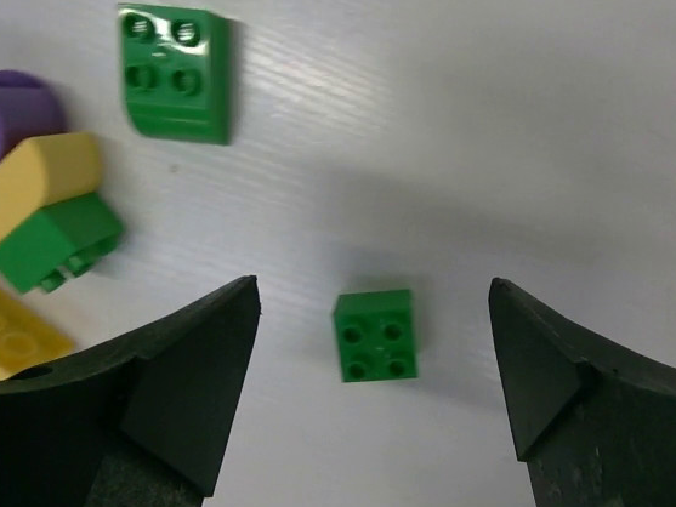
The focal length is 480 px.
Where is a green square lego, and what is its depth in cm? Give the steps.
Pixel: (176, 49)
Opposite edges: (174, 7), (174, 138)
Apparent size = 138 − 7 = 131 px
Actual size ≈ 4.5 cm
Distance from the camera = focal length × actual size ÷ apparent size = 480 × 4.5 ÷ 131 = 16.5 cm
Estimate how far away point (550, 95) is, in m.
0.180
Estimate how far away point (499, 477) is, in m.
0.227
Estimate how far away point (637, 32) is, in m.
0.173
